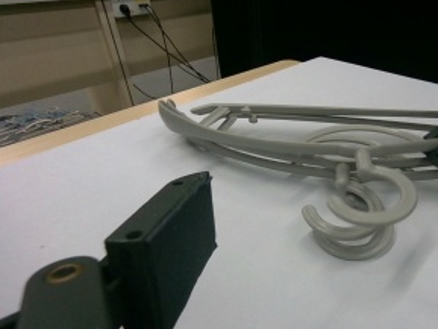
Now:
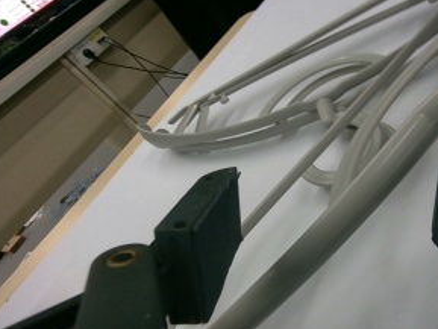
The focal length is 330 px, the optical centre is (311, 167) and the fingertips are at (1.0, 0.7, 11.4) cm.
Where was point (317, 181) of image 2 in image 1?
[313, 223]
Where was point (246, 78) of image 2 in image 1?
[280, 113]
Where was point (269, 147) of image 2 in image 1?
[272, 178]
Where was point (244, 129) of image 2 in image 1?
[261, 150]
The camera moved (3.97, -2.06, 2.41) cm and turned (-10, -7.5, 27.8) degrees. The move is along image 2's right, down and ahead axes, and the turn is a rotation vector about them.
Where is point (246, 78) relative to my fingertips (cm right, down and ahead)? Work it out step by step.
Match in image 1: (280, 113)
Lens distortion: small
With the camera's turn undone = (280, 113) rotated by (10, 7.5, -27.8) degrees = (285, 66)
Disparity in x = 285 - 246 = 39 px
Pixels from centre = 285 - 311 = -26 px
Depth = (focal length · move right - pixels from centre · move ahead) / disparity = (330 · 3.97 - (-26) · 2.41) / 39 = (1310.1 - (-62.66)) / 39 = 1372.76 / 39 = 35.2 cm
Right of the camera = (x - centre x) · depth / focal length = (246 - 311) · 35.2 / 330 = -6.9 cm
Down from the camera = (y - centre y) · depth / focal length = (78 - 167) · 35.2 / 330 = -9.5 cm
Offset = (right, down, depth) - fingertips = (-6.9, -9.5, 35.2) - (1.0, 0.7, 11.4) = (-7.9, -10.2, 23.8) cm
Between the fingers? no
